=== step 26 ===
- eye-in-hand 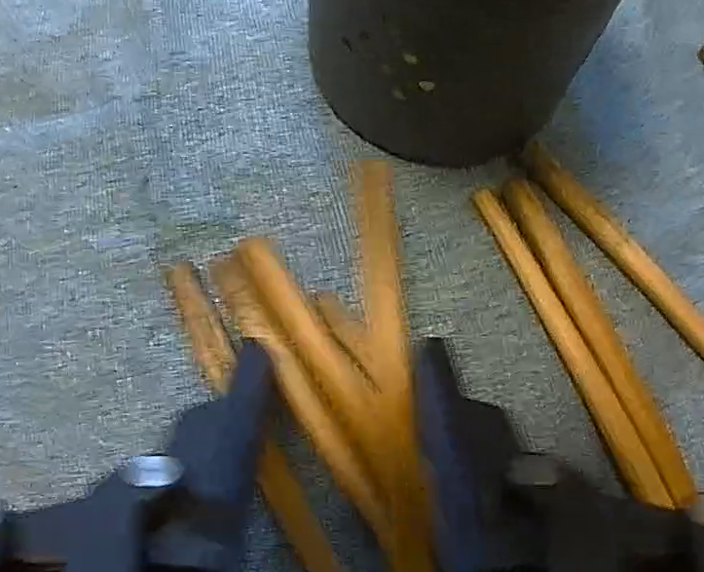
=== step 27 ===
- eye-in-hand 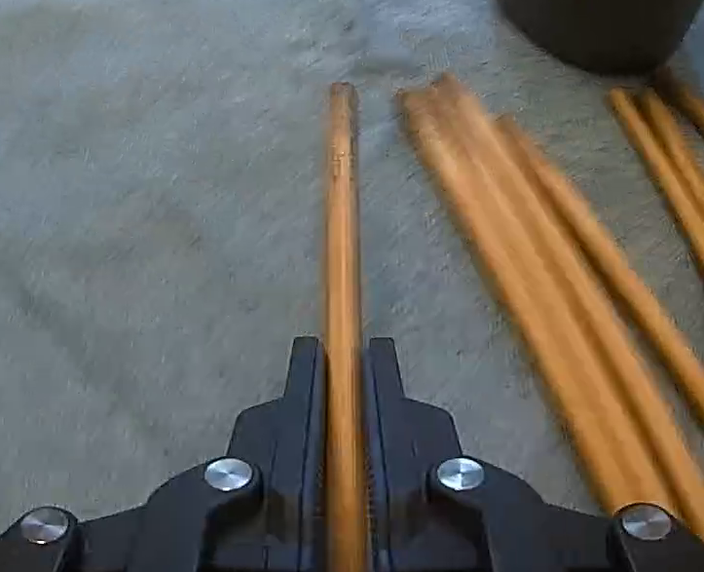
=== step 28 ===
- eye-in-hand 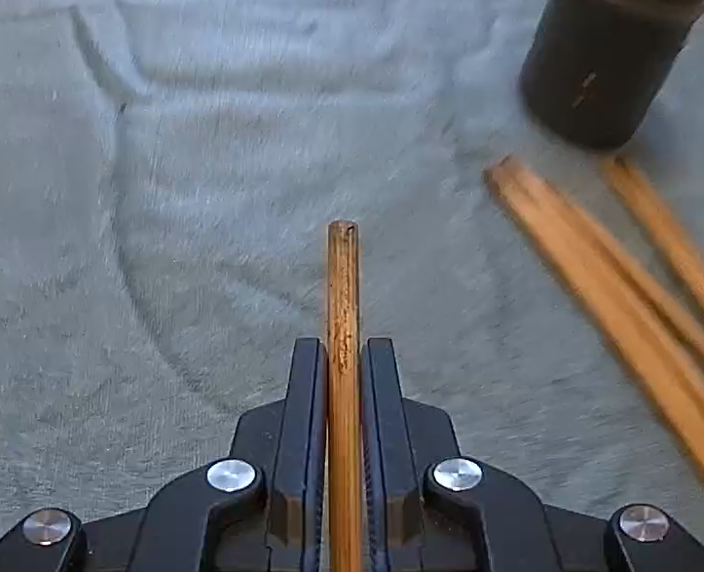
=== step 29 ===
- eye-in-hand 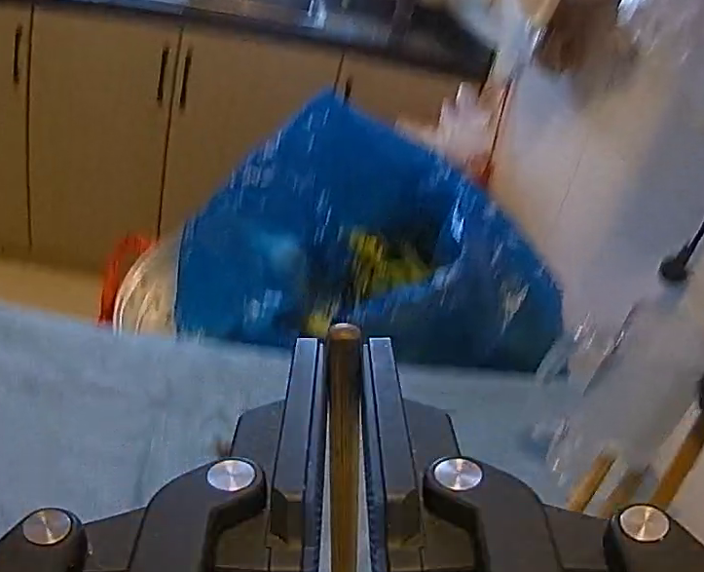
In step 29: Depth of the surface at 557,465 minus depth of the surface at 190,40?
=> -75.4 cm
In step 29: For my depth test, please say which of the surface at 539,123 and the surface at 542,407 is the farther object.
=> The surface at 539,123
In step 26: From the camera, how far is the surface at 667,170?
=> 15.7 cm
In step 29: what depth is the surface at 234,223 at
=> 65.7 cm
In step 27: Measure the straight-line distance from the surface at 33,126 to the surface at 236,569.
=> 14.5 cm
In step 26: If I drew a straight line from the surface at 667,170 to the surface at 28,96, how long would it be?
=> 19.3 cm
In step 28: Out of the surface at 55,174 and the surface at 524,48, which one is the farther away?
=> The surface at 524,48
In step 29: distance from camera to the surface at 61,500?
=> 32.8 cm
